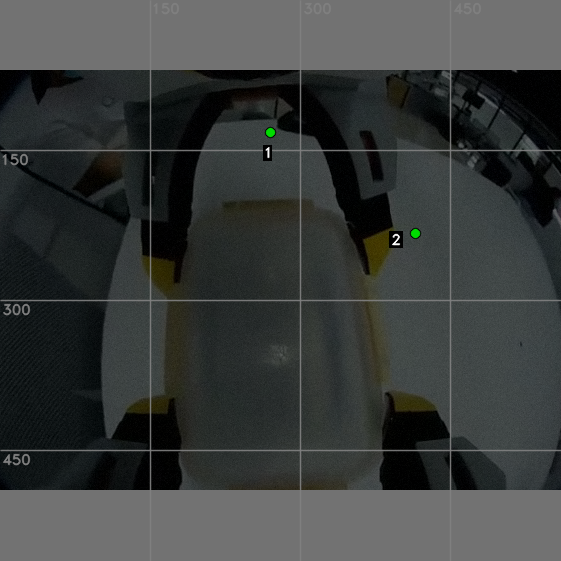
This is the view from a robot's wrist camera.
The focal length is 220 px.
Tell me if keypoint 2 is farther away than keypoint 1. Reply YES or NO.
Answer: NO.
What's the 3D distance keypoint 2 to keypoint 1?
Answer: 29.1 cm.
